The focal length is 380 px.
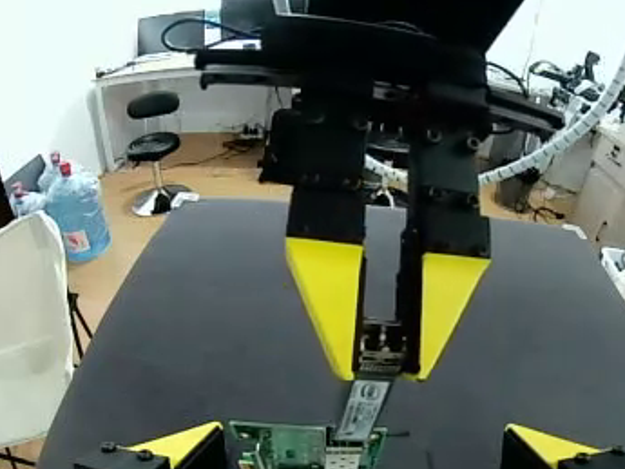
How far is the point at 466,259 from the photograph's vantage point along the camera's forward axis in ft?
0.423

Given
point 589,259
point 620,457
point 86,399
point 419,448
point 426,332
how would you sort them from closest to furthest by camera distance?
point 620,457, point 426,332, point 419,448, point 86,399, point 589,259

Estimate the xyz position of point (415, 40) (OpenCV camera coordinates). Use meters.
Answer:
(0.035, -0.073, 0.124)

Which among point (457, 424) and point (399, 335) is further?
point (457, 424)

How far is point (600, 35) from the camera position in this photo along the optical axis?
2031 millimetres

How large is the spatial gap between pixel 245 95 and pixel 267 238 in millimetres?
2616

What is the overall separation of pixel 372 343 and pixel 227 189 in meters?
2.302

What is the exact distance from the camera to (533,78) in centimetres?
205.4

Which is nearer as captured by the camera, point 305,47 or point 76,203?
point 305,47

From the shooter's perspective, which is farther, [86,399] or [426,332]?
[86,399]

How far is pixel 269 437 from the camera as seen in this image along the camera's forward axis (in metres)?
0.146

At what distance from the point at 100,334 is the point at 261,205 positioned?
307 mm

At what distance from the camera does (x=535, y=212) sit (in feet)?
7.119

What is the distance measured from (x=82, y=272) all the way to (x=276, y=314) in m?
1.678

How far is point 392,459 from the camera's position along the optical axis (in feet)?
0.850

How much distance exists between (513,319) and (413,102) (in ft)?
1.142

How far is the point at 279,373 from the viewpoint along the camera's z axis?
333mm

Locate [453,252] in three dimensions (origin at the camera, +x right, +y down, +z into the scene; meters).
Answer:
(0.050, 0.006, 0.129)

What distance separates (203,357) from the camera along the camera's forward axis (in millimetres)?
345

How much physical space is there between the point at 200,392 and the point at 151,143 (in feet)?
6.404

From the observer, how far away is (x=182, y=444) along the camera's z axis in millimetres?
84

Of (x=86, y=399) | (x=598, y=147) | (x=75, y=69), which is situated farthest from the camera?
(x=75, y=69)

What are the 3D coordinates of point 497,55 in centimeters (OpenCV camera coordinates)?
(130.2, -139.4, 237.9)
